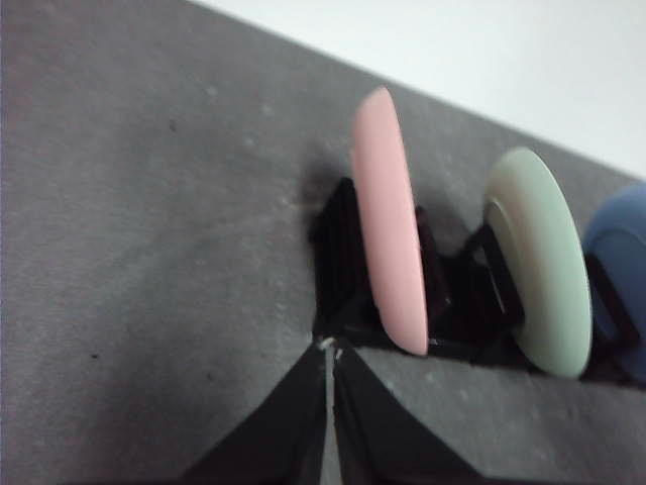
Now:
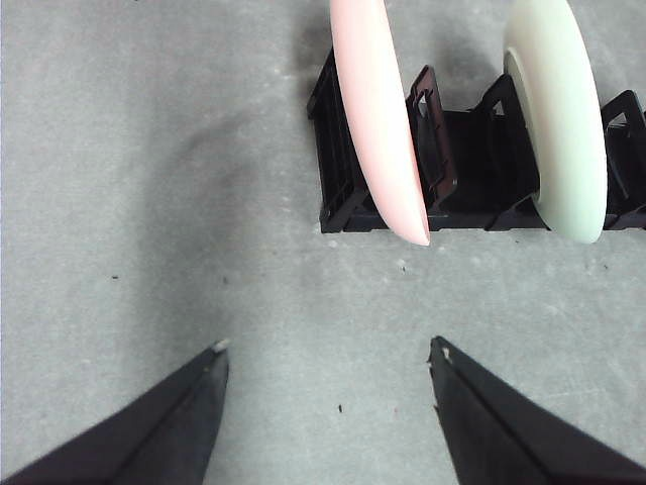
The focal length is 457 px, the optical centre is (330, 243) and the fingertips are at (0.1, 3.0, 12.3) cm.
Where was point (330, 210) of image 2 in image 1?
[326, 318]
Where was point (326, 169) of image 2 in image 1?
[324, 283]
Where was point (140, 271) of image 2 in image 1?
[123, 354]
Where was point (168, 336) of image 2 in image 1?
[137, 429]
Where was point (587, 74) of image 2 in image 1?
[571, 222]
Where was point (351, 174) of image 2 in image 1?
[354, 278]
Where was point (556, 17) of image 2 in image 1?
[539, 176]
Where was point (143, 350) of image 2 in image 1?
[107, 439]
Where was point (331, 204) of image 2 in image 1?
[327, 313]
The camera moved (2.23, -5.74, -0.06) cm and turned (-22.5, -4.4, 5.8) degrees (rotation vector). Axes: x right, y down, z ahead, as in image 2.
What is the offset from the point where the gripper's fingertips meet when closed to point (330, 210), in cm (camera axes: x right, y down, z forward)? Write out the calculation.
Match in image 1: (326, 318)
Lens distortion: small
Without the rotation = (326, 318) rotated by (22.5, 4.4, -5.8) degrees = (360, 134)
Disparity in y = 134 − 210 = -76 px
Pixels from centre = 134 − 243 = -109 px
Depth = (focal length × move down − pixels from centre × move ahead) / disparity = (457 × (-5.74) − (-109) × (-0.06)) / (-76) = (-2623.18 − 6.54) / (-76) = -2629.72 / (-76) = 34.6 cm
Right of the camera = (x − centre x) × depth / focal length = (330 − 330) × 34.6 / 457 = 0.0 cm
Down from the camera = (y − centre y) × depth / focal length = (210 − 243) × 34.6 / 457 = -2.5 cm
From the fingertips = (right, down, depth) − fingertips = (0.0, -2.5, 34.6) − (0.1, 3.0, 12.3) = (-0.1, -5.5, 22.3) cm
Between the fingers? no
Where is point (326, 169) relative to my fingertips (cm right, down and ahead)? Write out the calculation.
Match in image 1: (324, 283)
Lens distortion: small
Without the rotation = (324, 283) rotated by (22.5, 4.4, -5.8) degrees = (355, 98)
Disparity in y = 98 − 169 = -71 px
Pixels from centre = 98 − 243 = -145 px
Depth = (focal length × move down − pixels from centre × move ahead) / disparity = (457 × (-5.74) − (-145) × (-0.06)) / (-71) = (-2623.18 − 8.7) / (-71) = -2631.88 / (-71) = 37.1 cm
Right of the camera = (x − centre x) × depth / focal length = (326 − 330) × 37.1 / 457 = -0.3 cm
Down from the camera = (y − centre y) × depth / focal length = (169 − 243) × 37.1 / 457 = -6.0 cm
From the fingertips = (right, down, depth) − fingertips = (-0.3, -6.0, 37.1) − (0.1, 3.0, 12.3) = (-0.4, -9.0, 24.8) cm
Between the fingers? no
